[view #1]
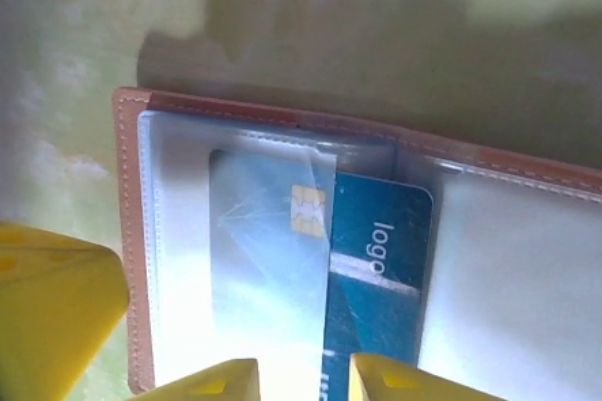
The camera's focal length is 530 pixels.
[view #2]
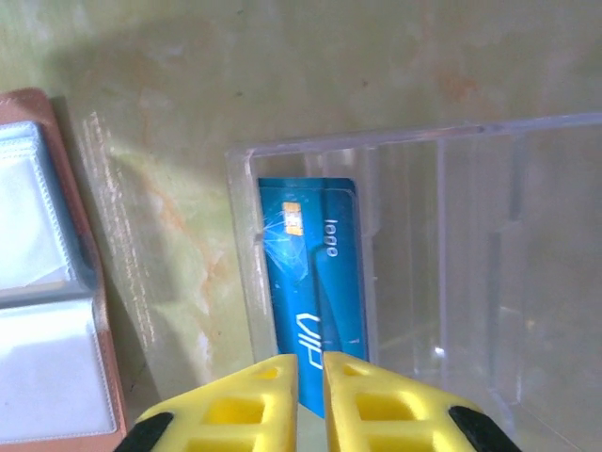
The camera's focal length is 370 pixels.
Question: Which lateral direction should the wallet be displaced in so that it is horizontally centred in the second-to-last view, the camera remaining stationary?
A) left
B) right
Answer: A)

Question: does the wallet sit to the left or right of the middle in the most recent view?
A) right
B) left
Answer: B)

